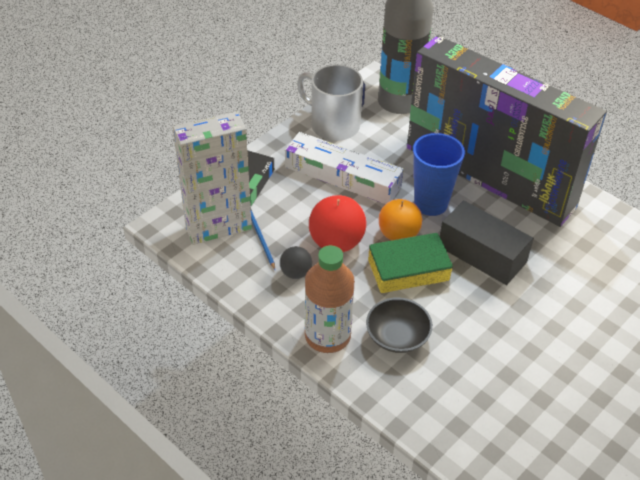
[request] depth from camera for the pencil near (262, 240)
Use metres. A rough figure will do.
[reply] 1.4
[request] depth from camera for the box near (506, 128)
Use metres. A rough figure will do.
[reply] 1.4
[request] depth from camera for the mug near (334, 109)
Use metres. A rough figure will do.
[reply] 1.5
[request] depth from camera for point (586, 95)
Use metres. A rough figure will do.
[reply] 2.7
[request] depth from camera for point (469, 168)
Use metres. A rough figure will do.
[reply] 1.5
